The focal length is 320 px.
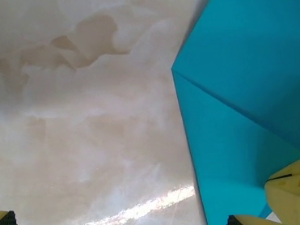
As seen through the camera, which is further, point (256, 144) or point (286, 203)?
point (256, 144)

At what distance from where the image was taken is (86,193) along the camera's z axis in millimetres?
188

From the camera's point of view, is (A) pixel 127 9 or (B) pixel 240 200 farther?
(B) pixel 240 200

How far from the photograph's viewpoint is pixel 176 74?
208 millimetres

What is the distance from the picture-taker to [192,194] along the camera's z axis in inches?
8.64

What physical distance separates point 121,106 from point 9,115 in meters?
0.065

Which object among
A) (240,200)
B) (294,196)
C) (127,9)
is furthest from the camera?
(240,200)

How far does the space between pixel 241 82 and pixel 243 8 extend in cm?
4.7

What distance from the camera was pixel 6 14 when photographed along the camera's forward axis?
0.164 meters

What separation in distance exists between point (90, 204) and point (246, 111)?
111mm

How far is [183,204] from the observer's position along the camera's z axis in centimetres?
21.7

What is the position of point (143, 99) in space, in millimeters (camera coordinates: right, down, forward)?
(-4, -8, 200)

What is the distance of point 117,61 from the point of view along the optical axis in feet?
0.629

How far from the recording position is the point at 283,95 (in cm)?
20.1

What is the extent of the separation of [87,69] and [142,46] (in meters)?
0.038

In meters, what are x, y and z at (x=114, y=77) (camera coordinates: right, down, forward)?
(-0.022, -0.021, 0.192)

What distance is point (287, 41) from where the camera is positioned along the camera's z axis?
199 mm

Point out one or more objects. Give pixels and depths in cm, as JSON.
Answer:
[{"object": "paper plane", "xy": [270, 69], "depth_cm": 20.1}]
